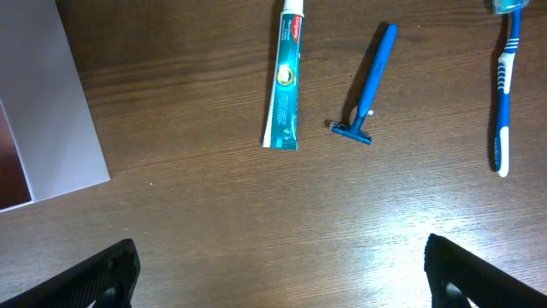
Q1. To shift the view from the toothpaste tube @ (x=279, y=135) toward the blue-and-white toothbrush @ (x=500, y=148), should the camera pan left or right?
A1. Right.

Q2. Which side of the blue-and-white toothbrush @ (x=500, y=148), left or right in the camera view, faces away from the toothpaste tube @ (x=279, y=135)?
A2. Right.

